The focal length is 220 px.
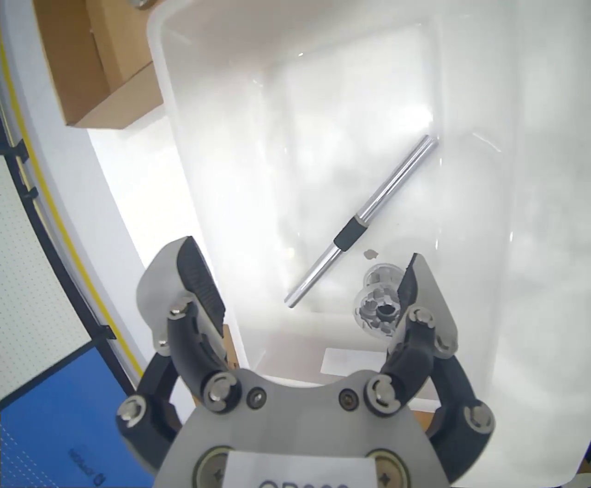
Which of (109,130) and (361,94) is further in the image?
(109,130)

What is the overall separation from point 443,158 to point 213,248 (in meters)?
0.204

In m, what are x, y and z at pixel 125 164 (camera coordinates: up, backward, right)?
(0.103, -0.274, -0.207)

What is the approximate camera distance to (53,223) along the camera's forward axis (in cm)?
111.9

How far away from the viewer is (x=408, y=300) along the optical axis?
0.103m

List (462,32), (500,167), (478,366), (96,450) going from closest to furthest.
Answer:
(462,32) → (500,167) → (478,366) → (96,450)

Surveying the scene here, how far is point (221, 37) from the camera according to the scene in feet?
0.548

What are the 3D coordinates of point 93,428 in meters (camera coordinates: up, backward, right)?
(-1.075, -1.166, -1.134)

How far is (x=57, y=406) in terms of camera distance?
1.069 metres

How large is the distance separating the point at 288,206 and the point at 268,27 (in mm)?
151

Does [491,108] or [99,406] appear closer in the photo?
[491,108]

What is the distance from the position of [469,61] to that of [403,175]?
9.3 cm

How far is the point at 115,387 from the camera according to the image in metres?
1.326

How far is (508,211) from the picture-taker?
17.7 centimetres

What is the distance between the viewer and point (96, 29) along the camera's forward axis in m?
0.223

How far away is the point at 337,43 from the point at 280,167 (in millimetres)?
110

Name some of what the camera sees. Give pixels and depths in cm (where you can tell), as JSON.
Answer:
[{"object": "clear tray", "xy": [185, 138]}, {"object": "rod", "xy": [365, 217], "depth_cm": 19.8}, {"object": "gear", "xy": [380, 310], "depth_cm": 18.8}]

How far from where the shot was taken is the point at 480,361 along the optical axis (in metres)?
0.230
